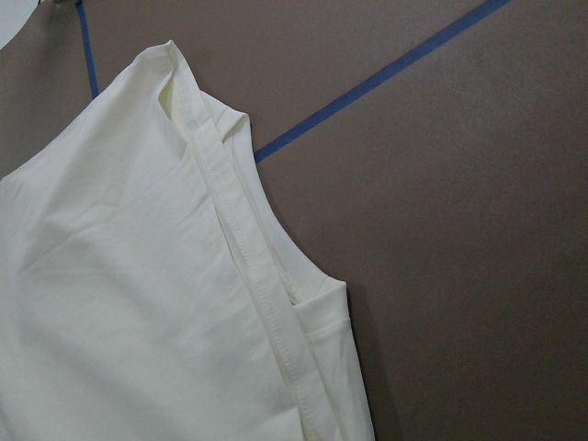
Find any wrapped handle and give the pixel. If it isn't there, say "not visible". not visible
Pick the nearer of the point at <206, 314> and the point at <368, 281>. point at <368, 281>
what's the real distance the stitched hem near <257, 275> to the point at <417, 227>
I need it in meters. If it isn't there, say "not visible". 0.113
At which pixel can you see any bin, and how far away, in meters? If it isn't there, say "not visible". not visible
